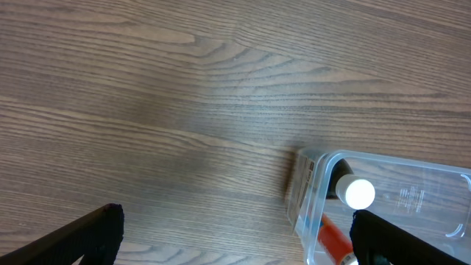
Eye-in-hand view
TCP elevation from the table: 0.225 meters
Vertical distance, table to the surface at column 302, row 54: 0.000 meters
